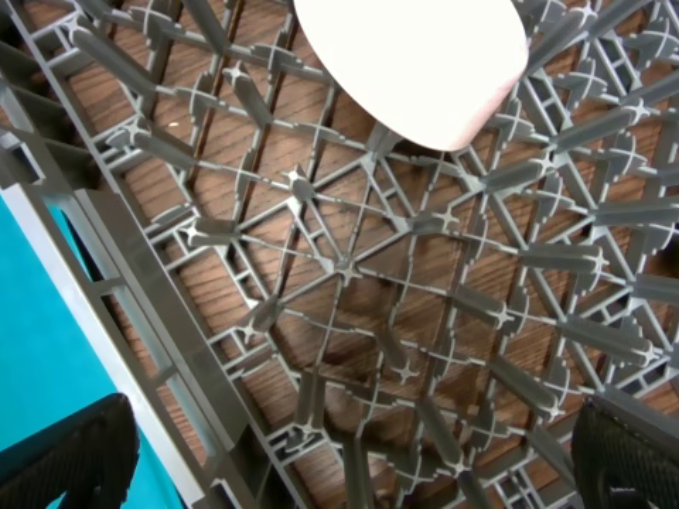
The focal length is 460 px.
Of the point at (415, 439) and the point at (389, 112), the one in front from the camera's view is the point at (389, 112).
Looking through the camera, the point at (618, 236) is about 12 in away.
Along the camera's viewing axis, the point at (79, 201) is 9 in out.
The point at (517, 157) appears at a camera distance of 11 in.
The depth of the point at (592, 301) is 12 in.
